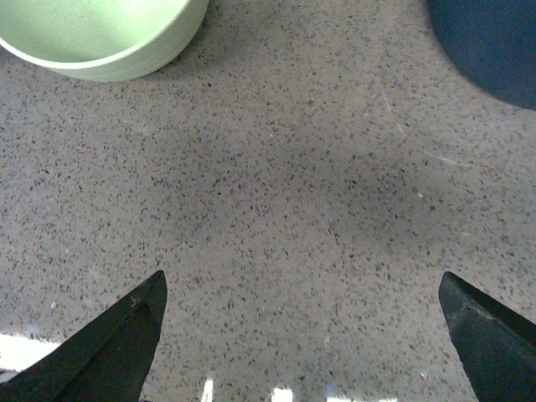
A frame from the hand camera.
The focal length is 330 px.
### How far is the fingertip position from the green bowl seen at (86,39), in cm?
22.6 centimetres.

